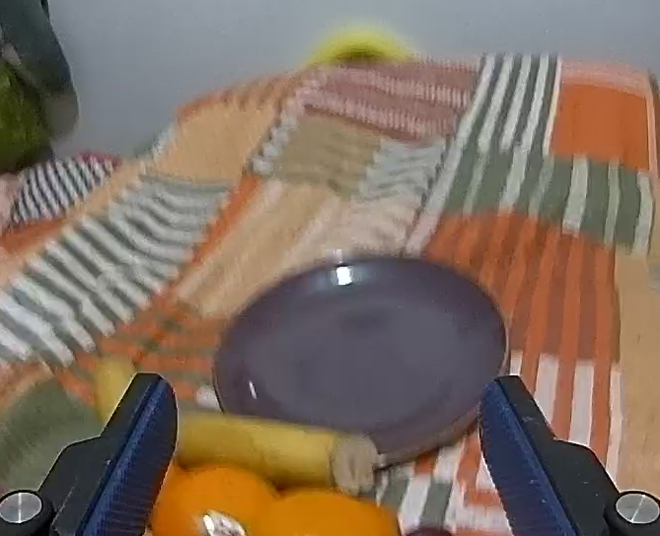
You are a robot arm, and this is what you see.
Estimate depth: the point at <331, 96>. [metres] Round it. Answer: 0.71 m.
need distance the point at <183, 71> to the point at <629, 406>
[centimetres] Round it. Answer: 151 cm.
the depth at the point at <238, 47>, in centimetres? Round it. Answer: 151 cm.
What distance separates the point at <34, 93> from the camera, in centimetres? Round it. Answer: 162 cm.
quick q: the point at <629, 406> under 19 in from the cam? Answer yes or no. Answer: Yes.
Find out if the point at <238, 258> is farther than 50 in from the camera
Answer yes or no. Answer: No.
